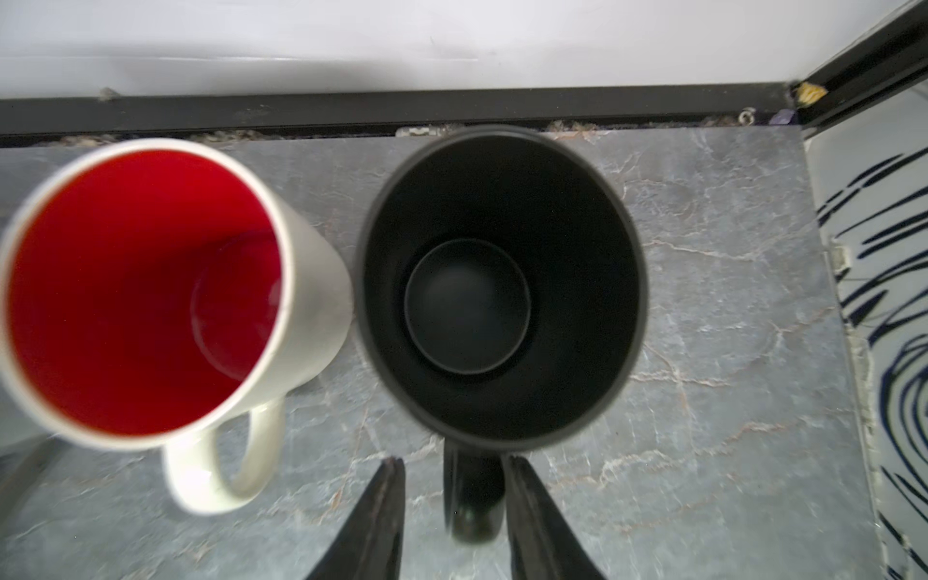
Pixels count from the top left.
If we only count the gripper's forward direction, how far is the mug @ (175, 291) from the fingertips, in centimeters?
7.2 centimeters
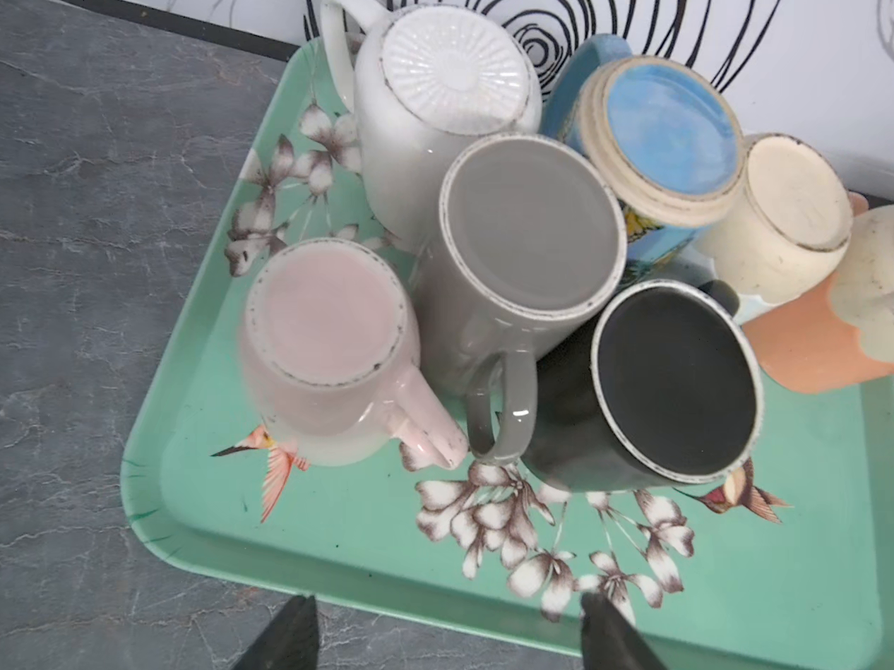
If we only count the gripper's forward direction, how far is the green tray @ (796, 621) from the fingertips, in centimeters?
11.7 centimeters
